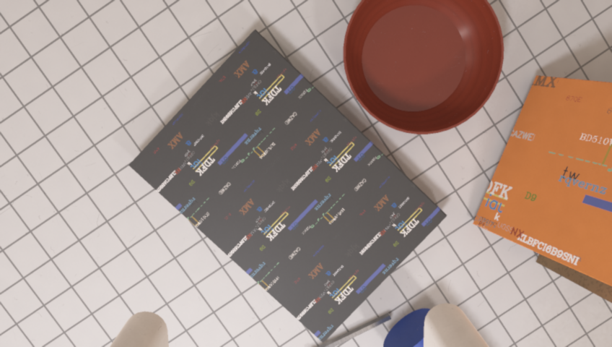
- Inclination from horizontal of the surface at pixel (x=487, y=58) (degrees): 61 deg
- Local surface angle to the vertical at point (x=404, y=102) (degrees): 90 deg
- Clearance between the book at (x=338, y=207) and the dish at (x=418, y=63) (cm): 1.4 centimetres
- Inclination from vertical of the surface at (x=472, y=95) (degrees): 31 deg
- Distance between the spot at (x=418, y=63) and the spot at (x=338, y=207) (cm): 11.8 centimetres
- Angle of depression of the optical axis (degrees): 85 deg
